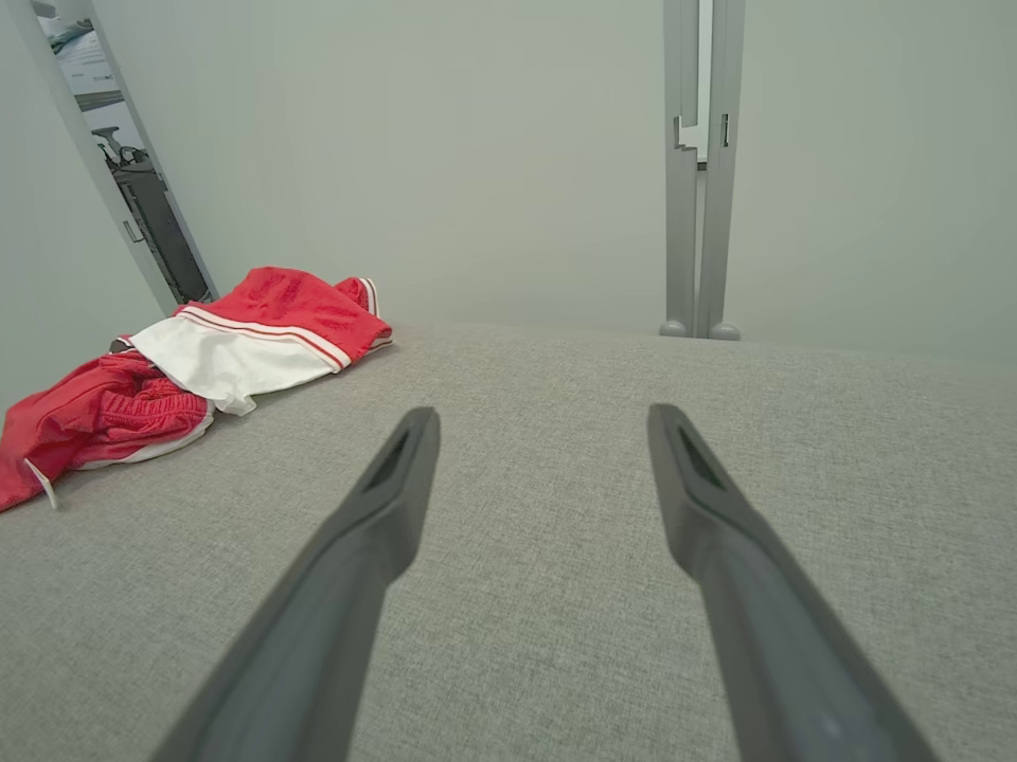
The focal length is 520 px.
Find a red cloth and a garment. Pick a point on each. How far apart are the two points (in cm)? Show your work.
Red cloth: pixel (112, 411), depth ≈ 36.6 cm
Garment: pixel (291, 329), depth ≈ 44.5 cm
Difference across the image ≈ 11.6 cm
Depth difference = 44.5 − 36.6 = 7.9 cm
Straight-line distance = √(difference across the image² + depth difference²) = √(11.6² + 7.9²) = 14.0 cm
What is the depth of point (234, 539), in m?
0.294
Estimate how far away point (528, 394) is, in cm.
37.5
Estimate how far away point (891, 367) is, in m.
0.361
